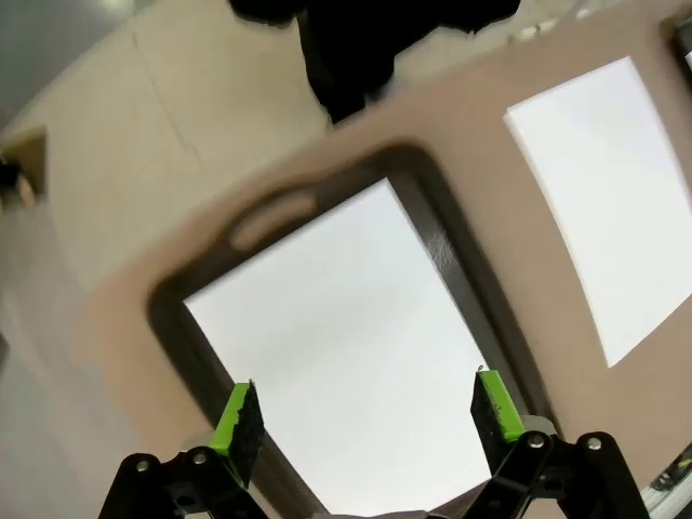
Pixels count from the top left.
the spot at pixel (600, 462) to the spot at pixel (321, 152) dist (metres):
0.31
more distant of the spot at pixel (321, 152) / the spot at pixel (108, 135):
spot at pixel (108, 135)
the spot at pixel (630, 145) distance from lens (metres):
0.34
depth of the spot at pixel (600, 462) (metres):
0.08
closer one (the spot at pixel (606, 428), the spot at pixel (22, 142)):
spot at pixel (606, 428)
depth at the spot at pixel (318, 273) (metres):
0.34
